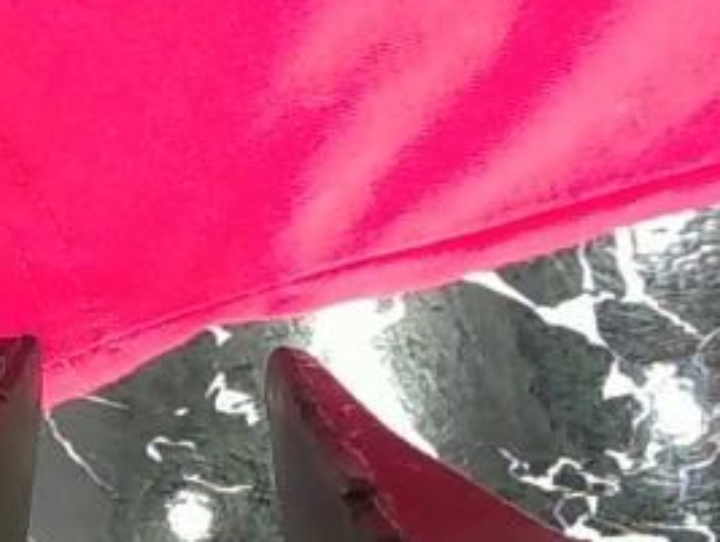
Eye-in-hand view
**When you look at this photo, can you tell me which of the two, the surface at column 502, row 448 or the surface at column 168, row 117, is positioned farther away from the camera that took it?**
surface at column 502, row 448

**The surface at column 608, row 443 or the surface at column 448, row 265: which one is farther away from the camera?**
surface at column 608, row 443

**Say the depth of the surface at column 694, row 155. Give it in inches. Digits only.**
5.9

**How far away from the viewer does the surface at column 451, row 114 sit? Give it in inches. Digits only.**
5.4

**Distance, the surface at column 448, row 265 to the surface at column 602, row 524? Give it in inches. Digits only.**
3.4

**Let me know the depth of the surface at column 602, row 524. Give it in inches. Digits only.**
8.5

**How far is the surface at column 502, row 448 located from the surface at column 168, row 117? Give it in inches. Digits only.**
3.7

